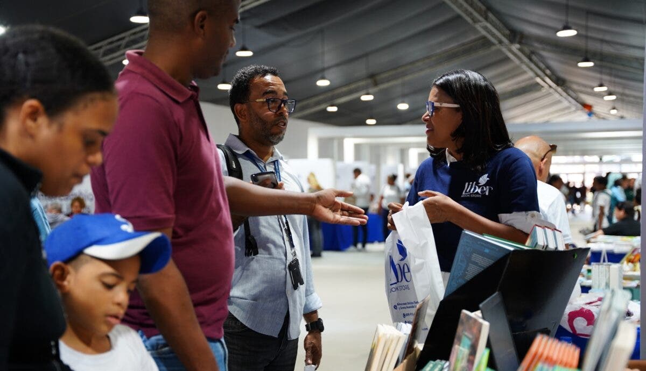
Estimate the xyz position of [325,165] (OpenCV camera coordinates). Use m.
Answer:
(0.06, -0.38, 12.70)

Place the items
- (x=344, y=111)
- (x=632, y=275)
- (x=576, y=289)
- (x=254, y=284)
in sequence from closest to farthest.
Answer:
(x=254, y=284)
(x=576, y=289)
(x=632, y=275)
(x=344, y=111)

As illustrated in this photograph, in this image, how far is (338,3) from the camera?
1077 cm

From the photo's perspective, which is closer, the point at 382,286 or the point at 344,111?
the point at 382,286

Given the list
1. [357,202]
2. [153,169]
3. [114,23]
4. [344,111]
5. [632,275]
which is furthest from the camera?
[344,111]

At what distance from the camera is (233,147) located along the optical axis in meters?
2.23

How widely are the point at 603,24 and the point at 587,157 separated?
25.4 meters

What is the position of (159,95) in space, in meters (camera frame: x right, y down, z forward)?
(-0.28, -0.15, 1.15)

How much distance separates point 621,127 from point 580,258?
15.2 m

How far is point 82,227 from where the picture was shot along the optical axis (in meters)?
0.93

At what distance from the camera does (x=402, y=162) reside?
87.9 ft

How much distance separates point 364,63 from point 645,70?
1294cm

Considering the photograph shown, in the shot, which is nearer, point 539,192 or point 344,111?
point 539,192

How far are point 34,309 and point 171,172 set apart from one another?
1.38 feet

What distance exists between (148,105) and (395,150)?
25.5 metres

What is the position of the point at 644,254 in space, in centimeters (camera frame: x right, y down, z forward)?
(95, 20, 199)

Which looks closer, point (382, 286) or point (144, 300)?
point (144, 300)

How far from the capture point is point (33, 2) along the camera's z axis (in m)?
7.98

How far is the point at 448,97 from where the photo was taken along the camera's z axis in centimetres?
206

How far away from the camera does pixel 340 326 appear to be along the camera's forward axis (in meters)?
6.00

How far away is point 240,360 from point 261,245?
1.14 feet

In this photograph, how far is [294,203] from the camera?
1.55 meters

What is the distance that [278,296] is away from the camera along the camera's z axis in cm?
206
